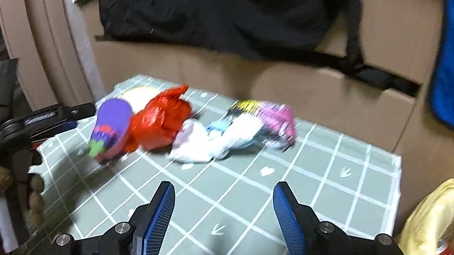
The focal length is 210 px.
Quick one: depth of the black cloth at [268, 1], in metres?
0.249m
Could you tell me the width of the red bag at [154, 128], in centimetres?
5.8cm
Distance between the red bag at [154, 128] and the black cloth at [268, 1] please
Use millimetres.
230mm
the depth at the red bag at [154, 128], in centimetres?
26.1cm
